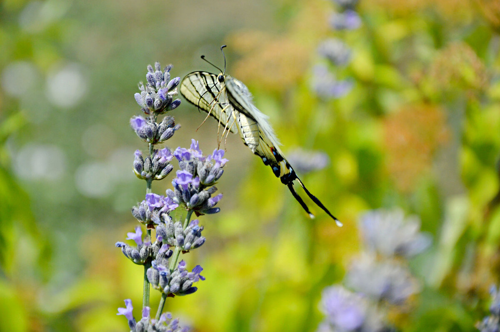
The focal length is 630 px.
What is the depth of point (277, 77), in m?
0.230
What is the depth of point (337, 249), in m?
0.216
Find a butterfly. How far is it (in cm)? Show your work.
Pixel: (243, 122)
Edge pixels: (197, 72), (338, 224)
Apparent span = √((338 - 197)² + (224 - 72)²) = 207 px
Actual span ≈ 5.2 cm
Distance from the camera = focal length · actual span / apparent span = 630 · 5.2 / 207 = 15.8 cm
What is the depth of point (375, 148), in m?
0.211
